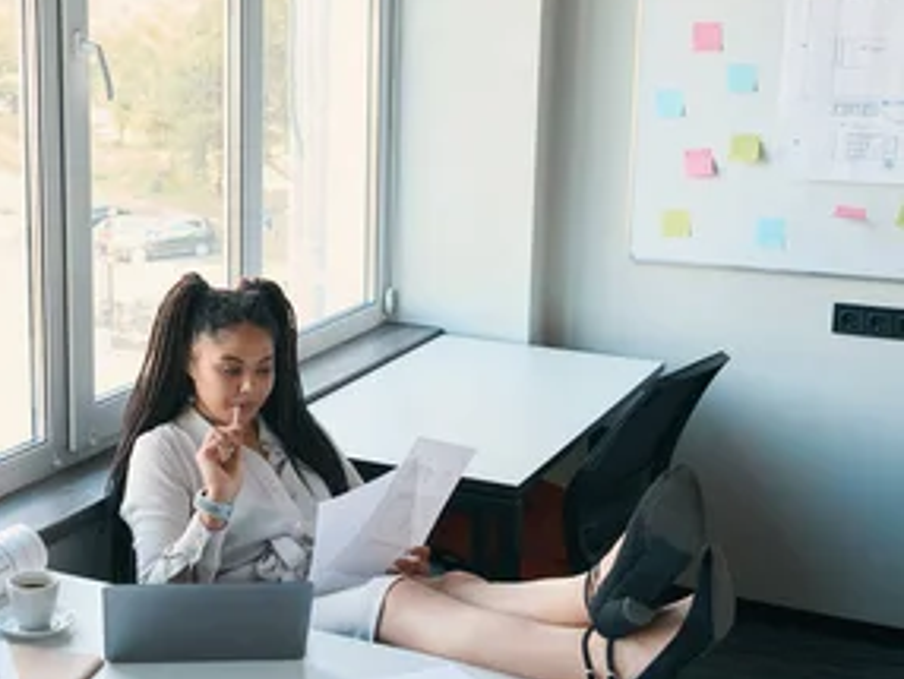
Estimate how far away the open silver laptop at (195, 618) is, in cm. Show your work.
Edge pixels: (102, 626), (310, 620)
True size ≈ 30.4 cm
Apparent size = √((310 − 102)² + (626 − 620)²) = 208 px
Focal length ≈ 1520 px
Depth = focal length × true size ÷ apparent size = 1520 × 30.4 ÷ 208 = 222.2 cm
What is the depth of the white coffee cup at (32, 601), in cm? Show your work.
Edge pixels: (32, 571), (32, 633)
True size ≈ 9.5 cm
Apparent size = 633 − 571 = 62 px
Depth = focal length × true size ÷ apparent size = 1520 × 9.5 ÷ 62 = 232.9 cm
